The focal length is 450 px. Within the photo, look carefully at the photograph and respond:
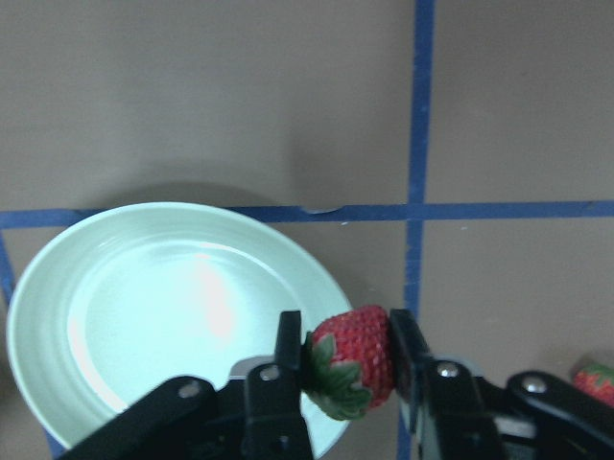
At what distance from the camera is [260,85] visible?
9.01 inches

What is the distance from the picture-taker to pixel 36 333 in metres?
0.26

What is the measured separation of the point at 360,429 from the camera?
12.17 inches

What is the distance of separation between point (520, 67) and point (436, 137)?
5.4cm

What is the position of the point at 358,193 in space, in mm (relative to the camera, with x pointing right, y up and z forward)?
(24, 20, 250)

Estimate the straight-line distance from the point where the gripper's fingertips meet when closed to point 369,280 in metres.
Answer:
0.11

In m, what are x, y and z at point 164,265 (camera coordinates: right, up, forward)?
(-0.085, -0.021, 0.255)

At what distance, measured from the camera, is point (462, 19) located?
0.22 metres

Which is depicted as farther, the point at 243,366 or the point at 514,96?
the point at 514,96

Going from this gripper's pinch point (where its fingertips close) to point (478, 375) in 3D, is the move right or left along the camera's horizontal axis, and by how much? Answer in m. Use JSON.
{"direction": "right", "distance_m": 0.030}

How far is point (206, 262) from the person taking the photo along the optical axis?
255mm

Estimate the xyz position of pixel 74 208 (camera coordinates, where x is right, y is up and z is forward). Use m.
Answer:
(-0.133, 0.011, 0.247)

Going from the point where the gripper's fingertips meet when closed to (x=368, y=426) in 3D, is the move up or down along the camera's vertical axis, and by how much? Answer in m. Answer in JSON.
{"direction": "down", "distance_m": 0.098}

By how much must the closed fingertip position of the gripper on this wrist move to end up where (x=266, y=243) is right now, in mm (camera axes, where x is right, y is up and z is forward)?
(-37, 30, 80)

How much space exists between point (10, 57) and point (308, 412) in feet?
0.83

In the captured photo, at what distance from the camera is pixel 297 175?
0.25 metres

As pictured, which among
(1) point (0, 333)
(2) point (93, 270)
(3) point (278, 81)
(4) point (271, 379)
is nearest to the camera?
(4) point (271, 379)

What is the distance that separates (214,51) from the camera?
0.22 m

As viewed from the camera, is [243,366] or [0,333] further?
[0,333]

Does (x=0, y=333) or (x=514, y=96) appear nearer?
(x=514, y=96)

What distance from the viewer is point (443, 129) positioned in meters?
0.24

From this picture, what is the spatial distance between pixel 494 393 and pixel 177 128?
193 mm

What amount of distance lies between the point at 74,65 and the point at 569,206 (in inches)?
10.90

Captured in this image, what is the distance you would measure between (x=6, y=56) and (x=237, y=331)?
18.9 cm

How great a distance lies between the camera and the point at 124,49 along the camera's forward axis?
0.726ft

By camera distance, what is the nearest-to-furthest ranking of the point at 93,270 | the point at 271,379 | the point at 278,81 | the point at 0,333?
the point at 271,379, the point at 278,81, the point at 93,270, the point at 0,333

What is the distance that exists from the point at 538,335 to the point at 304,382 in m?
0.21
